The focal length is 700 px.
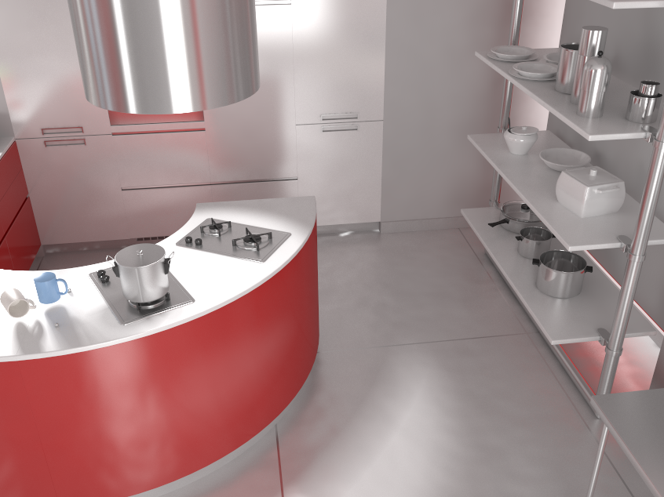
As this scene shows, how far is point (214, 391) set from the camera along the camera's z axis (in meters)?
2.90

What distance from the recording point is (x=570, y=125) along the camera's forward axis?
296 centimetres

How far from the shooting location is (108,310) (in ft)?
8.90

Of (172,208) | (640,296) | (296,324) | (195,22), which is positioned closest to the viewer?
(195,22)

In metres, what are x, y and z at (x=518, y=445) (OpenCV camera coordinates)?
(0.88, 0.93, 3.25)

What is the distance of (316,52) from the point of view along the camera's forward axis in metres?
4.48

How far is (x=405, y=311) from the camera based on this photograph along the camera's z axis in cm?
425

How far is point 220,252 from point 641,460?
1.85 m

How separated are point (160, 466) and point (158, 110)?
148cm

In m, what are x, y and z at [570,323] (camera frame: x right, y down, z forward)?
(1.17, 0.37, 3.41)

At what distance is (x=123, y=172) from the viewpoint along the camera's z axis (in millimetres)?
4692

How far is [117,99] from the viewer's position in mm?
2371

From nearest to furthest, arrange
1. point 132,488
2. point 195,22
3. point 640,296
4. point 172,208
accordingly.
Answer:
point 195,22 < point 132,488 < point 640,296 < point 172,208

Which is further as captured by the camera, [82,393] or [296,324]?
[296,324]

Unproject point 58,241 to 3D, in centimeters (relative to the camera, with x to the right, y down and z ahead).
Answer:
(-190, -5, 486)

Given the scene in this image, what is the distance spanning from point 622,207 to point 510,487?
145 cm

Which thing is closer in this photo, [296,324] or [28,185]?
[296,324]

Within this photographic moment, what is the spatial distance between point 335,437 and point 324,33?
8.30ft

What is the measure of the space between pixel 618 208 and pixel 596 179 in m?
0.19

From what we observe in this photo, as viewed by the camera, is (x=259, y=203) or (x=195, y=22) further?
(x=259, y=203)

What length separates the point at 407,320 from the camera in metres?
4.17

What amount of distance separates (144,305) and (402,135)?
2.64m

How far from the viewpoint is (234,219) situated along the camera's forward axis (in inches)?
134
